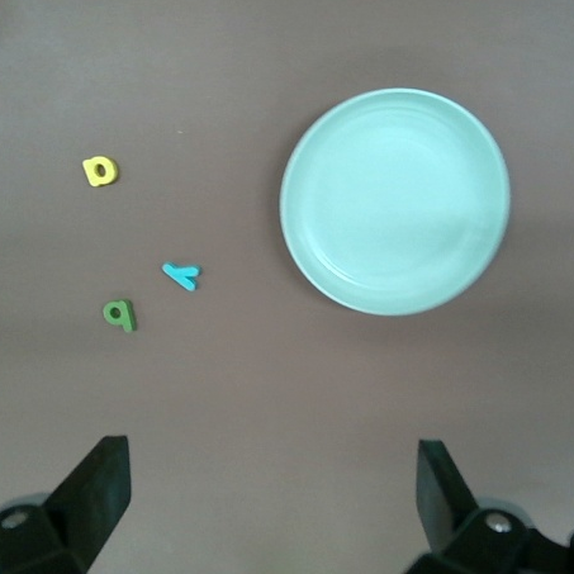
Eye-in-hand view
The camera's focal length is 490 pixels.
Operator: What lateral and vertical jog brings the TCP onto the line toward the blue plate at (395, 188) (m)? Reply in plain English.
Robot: 0.091 m to the right and 0.102 m up, then it's aligned.
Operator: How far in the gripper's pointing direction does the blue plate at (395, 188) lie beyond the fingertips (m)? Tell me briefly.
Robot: Something like 0.292 m.
